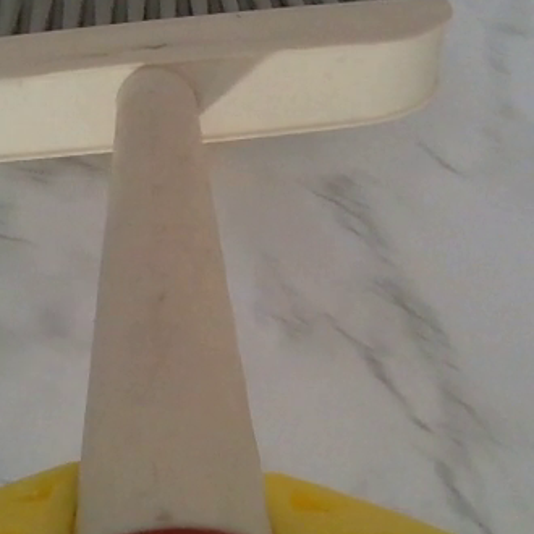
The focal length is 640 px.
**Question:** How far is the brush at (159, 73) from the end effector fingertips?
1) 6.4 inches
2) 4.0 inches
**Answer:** 2) 4.0 inches

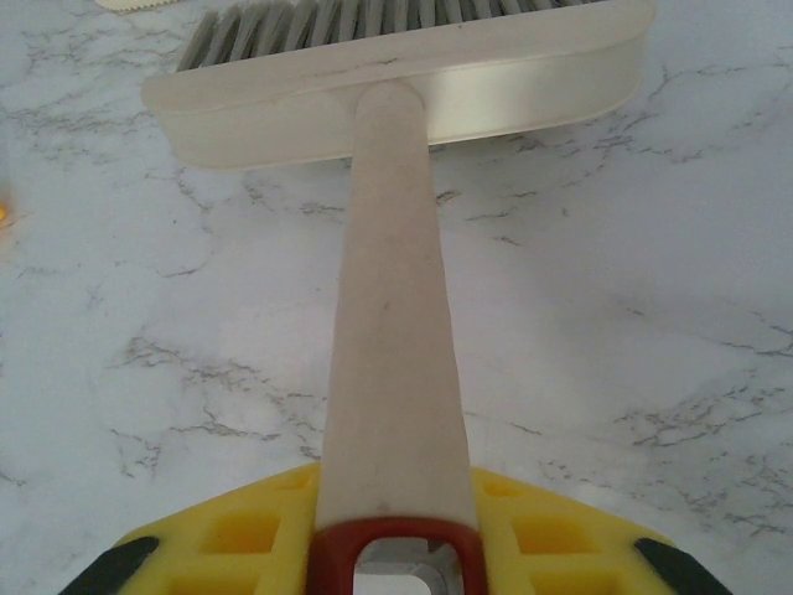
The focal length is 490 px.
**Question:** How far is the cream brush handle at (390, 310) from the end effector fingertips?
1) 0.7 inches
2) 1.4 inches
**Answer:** 2) 1.4 inches

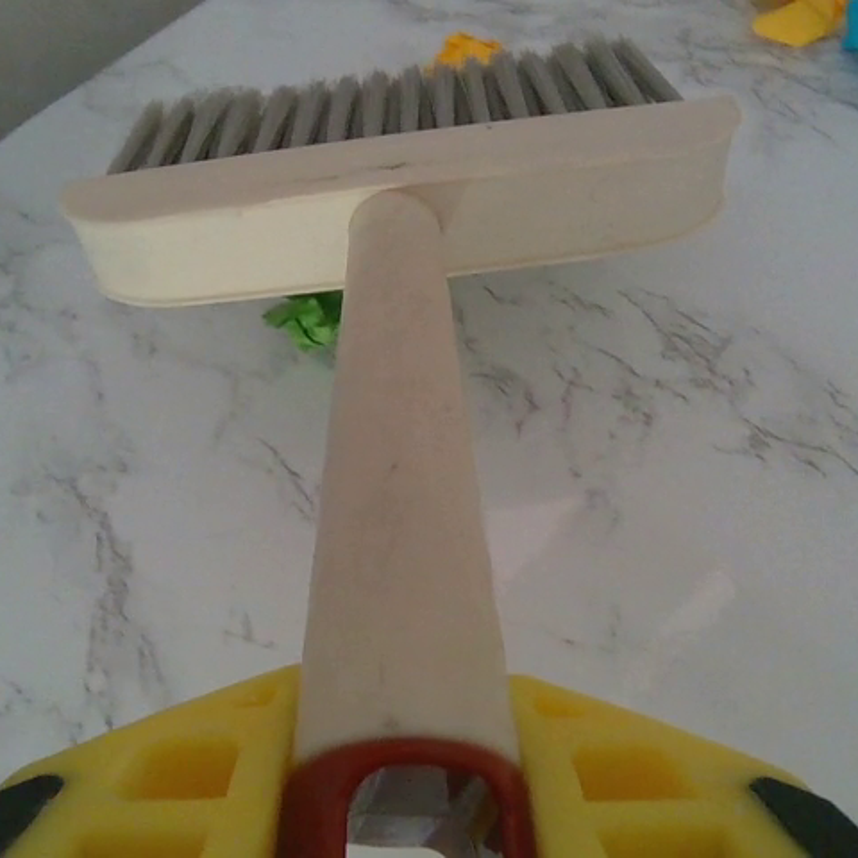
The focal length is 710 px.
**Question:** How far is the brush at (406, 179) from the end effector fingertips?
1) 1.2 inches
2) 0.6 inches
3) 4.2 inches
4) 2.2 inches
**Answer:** 3) 4.2 inches

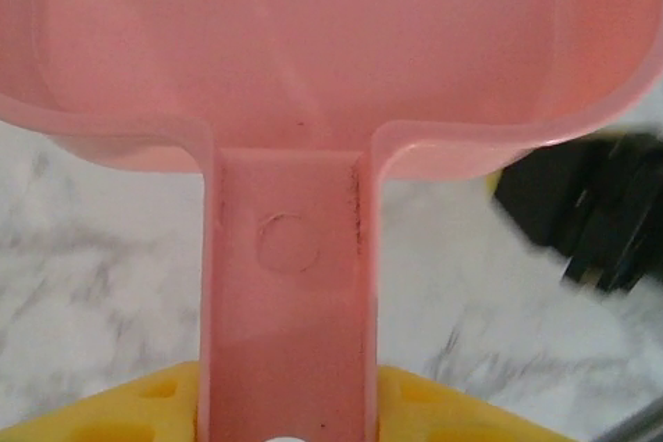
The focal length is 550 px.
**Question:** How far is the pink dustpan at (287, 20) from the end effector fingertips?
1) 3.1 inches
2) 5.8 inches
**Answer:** 1) 3.1 inches

